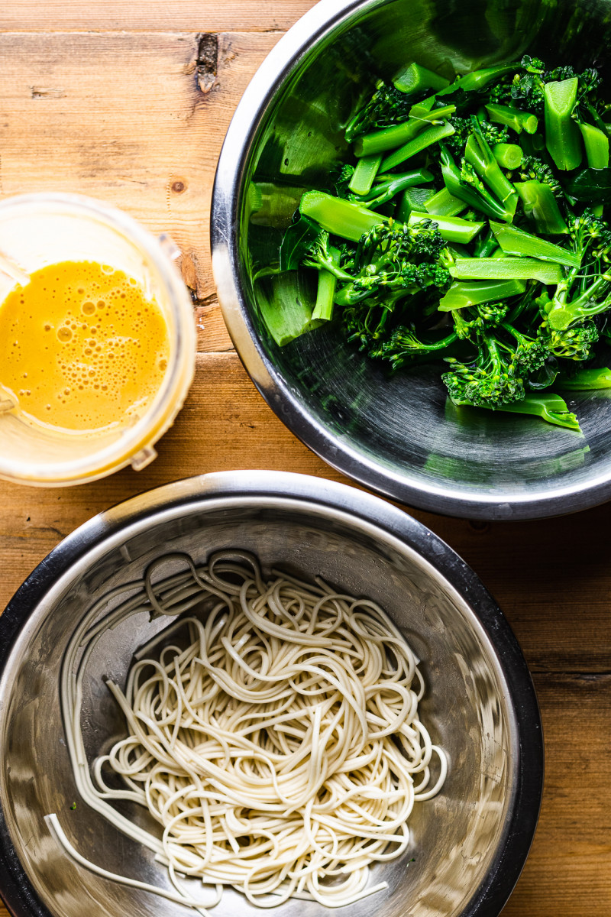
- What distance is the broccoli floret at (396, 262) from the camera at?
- Estimated at 36.7 centimeters.
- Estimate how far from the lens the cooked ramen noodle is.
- Roughly 41.9 centimeters from the viewpoint.
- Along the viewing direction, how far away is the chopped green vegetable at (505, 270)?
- Its depth is about 37.5 centimeters.
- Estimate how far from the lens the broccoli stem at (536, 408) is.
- 38.6 centimeters from the camera.
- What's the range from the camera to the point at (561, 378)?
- The point at (561, 378) sits about 39.7 centimeters away.
